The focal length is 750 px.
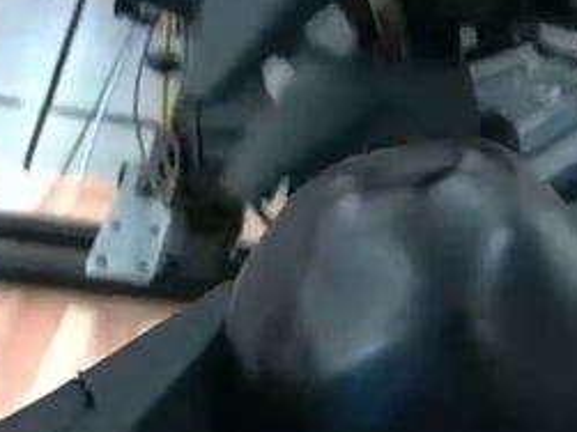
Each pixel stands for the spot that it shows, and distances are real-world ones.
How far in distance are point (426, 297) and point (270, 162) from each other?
0.115 m

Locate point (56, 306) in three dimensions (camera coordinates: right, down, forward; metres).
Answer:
(-0.166, 0.065, 0.566)

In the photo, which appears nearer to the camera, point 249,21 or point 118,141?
point 249,21

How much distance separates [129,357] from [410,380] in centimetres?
3.1

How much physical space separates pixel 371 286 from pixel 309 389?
0.041 feet

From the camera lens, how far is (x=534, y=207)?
79 millimetres

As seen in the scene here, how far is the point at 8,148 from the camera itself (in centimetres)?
252.1

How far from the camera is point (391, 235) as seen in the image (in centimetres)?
7.9

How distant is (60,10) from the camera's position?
379.1 cm

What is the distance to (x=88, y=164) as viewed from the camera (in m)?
2.514

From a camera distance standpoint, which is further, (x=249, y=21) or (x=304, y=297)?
(x=249, y=21)

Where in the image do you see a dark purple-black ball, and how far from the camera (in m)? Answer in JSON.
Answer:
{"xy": [454, 352], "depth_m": 0.073}

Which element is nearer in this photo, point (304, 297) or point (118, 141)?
point (304, 297)

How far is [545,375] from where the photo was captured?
0.241 feet

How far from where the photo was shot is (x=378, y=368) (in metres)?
0.076

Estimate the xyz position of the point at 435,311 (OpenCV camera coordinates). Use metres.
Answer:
(0.015, 0.010, 0.074)

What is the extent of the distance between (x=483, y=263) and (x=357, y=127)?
12.5 centimetres

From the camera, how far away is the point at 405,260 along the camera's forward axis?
3.04 inches
